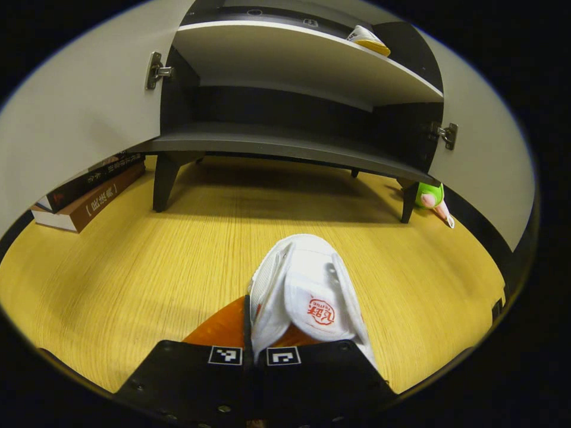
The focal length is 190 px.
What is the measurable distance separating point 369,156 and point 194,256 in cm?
29.2

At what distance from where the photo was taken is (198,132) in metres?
0.234

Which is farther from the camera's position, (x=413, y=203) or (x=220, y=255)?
(x=413, y=203)

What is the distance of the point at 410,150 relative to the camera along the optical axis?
1.092ft

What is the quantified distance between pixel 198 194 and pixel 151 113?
182mm

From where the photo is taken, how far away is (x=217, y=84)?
0.333 m

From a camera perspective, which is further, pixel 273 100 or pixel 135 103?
pixel 273 100

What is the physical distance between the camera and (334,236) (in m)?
0.270

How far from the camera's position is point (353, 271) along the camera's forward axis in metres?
0.214

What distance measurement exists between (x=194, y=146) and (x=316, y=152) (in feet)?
0.503

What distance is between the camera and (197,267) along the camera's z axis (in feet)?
0.588

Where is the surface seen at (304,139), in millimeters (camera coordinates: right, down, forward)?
(33, -134, 280)

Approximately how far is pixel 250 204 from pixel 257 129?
0.151m

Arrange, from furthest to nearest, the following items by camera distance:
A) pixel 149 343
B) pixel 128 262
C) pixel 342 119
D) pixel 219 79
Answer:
pixel 342 119, pixel 219 79, pixel 128 262, pixel 149 343

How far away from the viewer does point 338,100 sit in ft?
1.361

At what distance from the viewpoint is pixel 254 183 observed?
373 mm

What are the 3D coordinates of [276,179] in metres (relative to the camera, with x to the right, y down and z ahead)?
(-0.018, -0.087, 0.413)

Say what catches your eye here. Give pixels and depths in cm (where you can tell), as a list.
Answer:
- wooden table (132, 279): 13.9 cm
- white shoe (302, 293)
